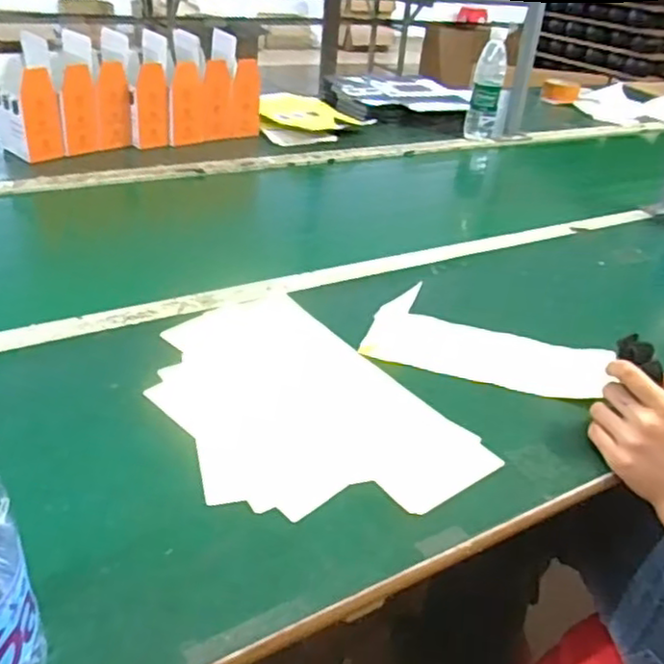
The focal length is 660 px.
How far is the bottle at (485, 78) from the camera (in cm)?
142.7
